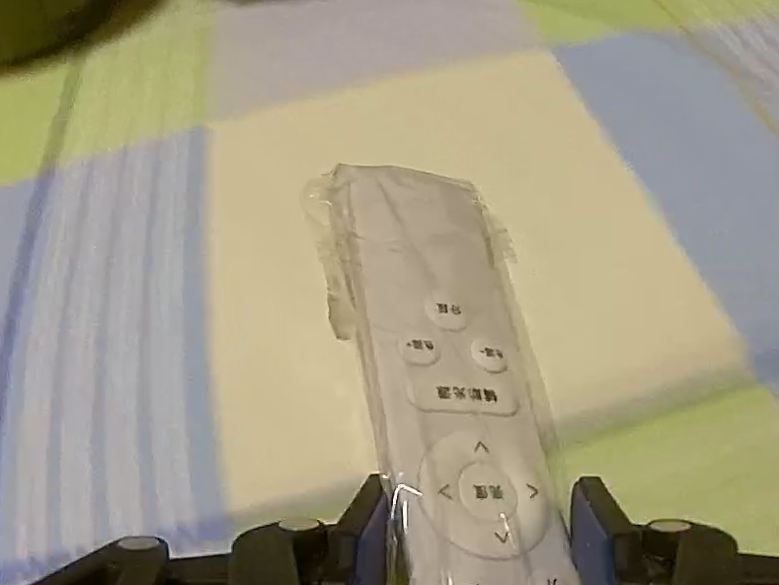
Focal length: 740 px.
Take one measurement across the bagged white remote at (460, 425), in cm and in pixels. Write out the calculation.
True size ≈ 3.4 cm
Edges: (379, 443), (531, 411)
Size in pixels = √((531 - 379)² + (443 - 411)²) = 155 px
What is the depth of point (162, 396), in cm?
18.9
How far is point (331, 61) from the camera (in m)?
0.295
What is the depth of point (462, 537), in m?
0.141
